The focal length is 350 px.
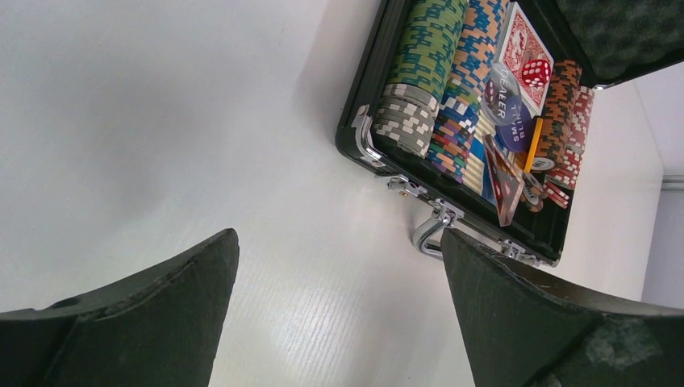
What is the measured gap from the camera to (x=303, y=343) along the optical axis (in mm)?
213

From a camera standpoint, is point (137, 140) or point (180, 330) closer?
point (180, 330)

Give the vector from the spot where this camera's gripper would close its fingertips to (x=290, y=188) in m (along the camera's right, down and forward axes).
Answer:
(-0.029, -0.021, 0.053)

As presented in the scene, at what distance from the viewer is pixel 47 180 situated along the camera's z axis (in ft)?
0.447

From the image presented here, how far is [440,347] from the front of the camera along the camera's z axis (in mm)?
299

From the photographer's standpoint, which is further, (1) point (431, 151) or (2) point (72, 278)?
(1) point (431, 151)

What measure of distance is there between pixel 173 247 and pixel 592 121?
22.44 inches

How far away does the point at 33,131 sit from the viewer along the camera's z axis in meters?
0.133

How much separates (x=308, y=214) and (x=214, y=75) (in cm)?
9.2

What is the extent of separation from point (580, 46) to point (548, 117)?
0.301 ft

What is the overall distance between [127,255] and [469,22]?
251 millimetres

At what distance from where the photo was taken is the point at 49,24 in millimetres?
134

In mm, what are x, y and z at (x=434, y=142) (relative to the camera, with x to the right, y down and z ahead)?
(59, -34, 224)

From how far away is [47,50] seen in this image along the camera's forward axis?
134 mm

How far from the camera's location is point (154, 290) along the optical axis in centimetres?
8.4

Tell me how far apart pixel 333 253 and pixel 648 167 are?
2.580 ft

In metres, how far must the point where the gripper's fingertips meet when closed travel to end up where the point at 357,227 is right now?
0.087

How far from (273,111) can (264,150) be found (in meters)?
0.022

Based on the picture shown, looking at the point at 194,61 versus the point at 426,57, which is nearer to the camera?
the point at 194,61

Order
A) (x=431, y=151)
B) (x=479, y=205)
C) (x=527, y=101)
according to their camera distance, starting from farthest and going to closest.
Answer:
(x=527, y=101) → (x=479, y=205) → (x=431, y=151)

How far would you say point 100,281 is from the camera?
0.149 metres

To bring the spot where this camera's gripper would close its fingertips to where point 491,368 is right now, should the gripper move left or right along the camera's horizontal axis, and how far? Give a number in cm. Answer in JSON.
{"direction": "right", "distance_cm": 4.5}

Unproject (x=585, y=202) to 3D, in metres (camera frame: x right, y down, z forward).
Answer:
(0.347, 0.012, 0.494)

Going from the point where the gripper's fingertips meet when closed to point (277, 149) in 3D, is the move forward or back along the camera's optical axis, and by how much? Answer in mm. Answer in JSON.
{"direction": "forward", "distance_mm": 47}

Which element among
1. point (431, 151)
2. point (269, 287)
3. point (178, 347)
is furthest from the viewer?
point (431, 151)

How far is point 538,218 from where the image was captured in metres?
0.344

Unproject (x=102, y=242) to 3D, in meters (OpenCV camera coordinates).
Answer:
(-0.104, 0.021, 0.148)
